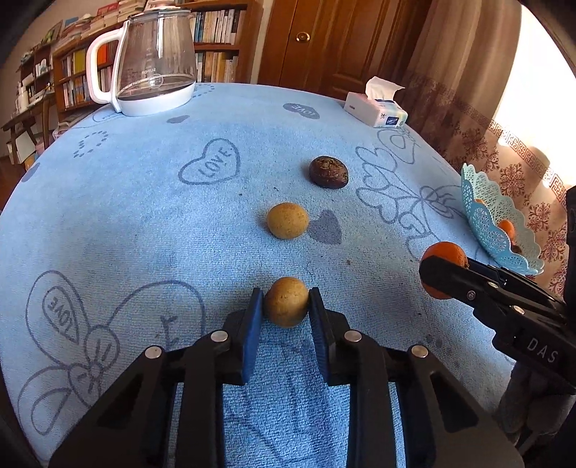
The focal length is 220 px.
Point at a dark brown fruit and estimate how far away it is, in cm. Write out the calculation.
Pixel: (328, 172)
Edge pixels: (308, 172), (348, 172)
Apparent span = 348 - 308 = 40 px
Real span: about 3.9 cm
Distance from the camera = focal length * real span / apparent span = 220 * 3.9 / 40 = 21.4 cm
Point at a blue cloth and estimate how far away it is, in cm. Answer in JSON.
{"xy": [144, 223], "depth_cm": 14.2}
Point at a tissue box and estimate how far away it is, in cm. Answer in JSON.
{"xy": [376, 110], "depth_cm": 35.5}
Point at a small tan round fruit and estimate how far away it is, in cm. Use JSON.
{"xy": [287, 301], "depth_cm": 11.0}
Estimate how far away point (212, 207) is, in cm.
16.7
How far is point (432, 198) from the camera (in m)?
0.256
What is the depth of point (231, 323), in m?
0.091
